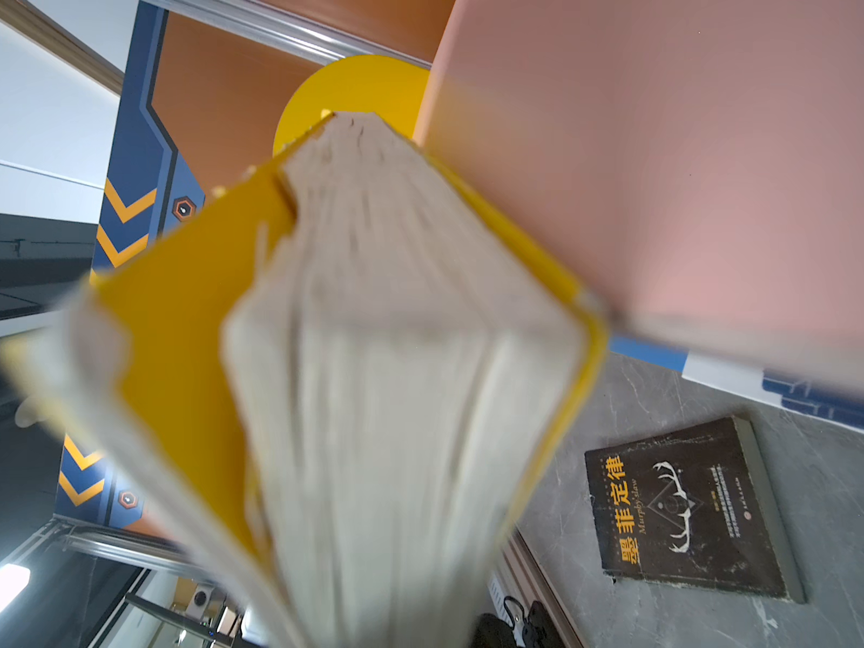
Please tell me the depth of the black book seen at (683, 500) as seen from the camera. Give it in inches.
15.9 in
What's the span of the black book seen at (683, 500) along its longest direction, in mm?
211 mm
